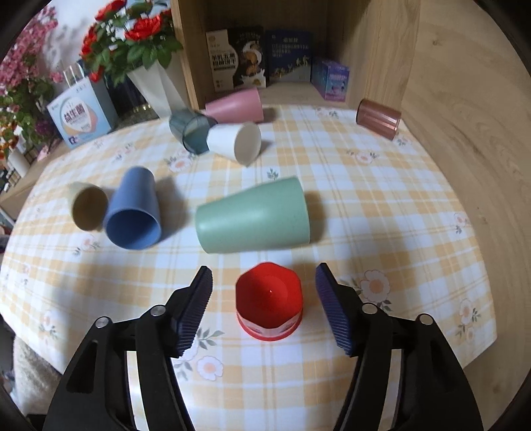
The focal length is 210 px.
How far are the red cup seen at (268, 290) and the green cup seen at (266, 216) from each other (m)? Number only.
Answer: 0.071
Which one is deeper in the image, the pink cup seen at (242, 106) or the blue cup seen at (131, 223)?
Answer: pink cup
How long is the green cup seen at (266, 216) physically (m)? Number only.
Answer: 0.104
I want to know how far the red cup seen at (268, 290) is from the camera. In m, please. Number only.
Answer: 0.131
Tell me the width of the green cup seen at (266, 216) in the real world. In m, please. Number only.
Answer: 0.061
